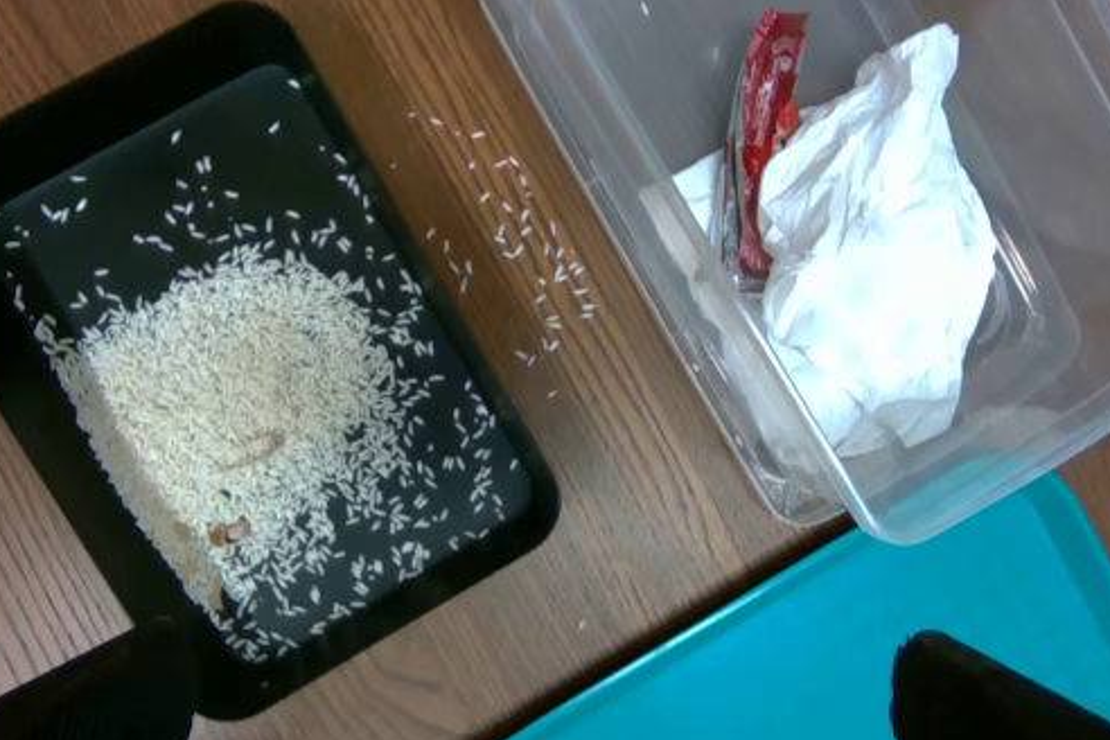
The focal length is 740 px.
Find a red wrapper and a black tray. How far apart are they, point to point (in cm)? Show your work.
Red wrapper: pixel (763, 116), depth ≈ 34.2 cm
Black tray: pixel (53, 143), depth ≈ 32.8 cm
Offset across the image ≈ 32.5 cm
Depth offset = 34.2 − 32.8 = 1.4 cm
Distance = √(offset across the image² + depth offset²) = √(32.5² + 1.4²) = 32.5 cm
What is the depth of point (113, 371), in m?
0.338
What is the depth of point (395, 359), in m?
0.352
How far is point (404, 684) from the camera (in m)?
0.354
